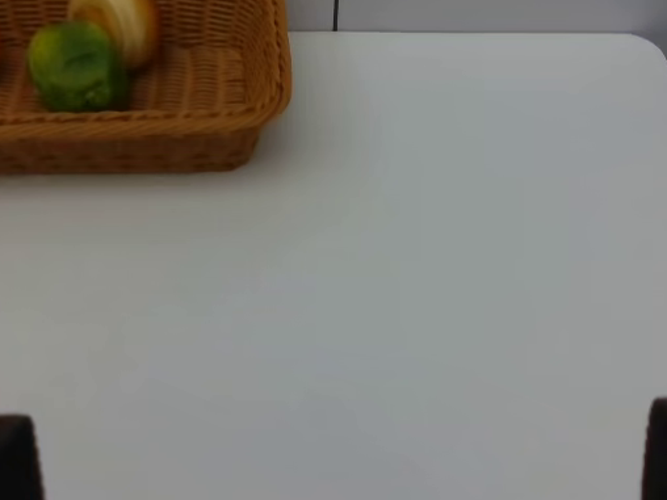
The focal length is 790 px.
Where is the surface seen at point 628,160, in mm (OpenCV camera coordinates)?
(212, -64, 579)

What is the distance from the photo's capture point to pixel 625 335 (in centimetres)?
47.0

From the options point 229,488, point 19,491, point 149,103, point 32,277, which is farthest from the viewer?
point 149,103

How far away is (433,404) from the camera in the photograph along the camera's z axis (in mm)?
432

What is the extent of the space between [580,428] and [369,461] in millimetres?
115

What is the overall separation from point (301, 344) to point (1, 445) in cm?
35.3

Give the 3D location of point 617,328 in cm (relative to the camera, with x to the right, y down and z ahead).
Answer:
(16.7, 4.6, 47.3)

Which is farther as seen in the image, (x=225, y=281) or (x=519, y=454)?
(x=225, y=281)

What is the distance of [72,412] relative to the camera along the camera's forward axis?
42.0 centimetres

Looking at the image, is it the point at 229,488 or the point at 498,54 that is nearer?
the point at 229,488

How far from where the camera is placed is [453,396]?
43.6 centimetres

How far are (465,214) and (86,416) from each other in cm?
27.3

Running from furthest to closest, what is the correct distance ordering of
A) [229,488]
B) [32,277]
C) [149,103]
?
[149,103]
[32,277]
[229,488]

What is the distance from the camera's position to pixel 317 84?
630 millimetres

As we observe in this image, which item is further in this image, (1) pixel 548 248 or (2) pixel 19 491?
(1) pixel 548 248

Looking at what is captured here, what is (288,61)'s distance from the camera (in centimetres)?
53.6

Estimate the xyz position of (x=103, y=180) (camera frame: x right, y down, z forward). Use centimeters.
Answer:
(-15.9, -4.8, 54.5)

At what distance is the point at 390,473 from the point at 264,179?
0.233m

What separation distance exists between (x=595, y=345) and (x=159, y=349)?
251 millimetres

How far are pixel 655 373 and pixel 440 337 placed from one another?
120 millimetres

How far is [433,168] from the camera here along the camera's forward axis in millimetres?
566

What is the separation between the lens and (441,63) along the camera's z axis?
656 millimetres

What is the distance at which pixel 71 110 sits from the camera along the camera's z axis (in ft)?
1.729
